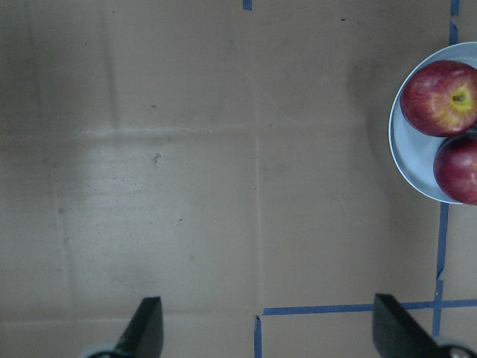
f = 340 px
How far away from the fingertips is the apple located at (440, 95)?

It's 11.5 inches.

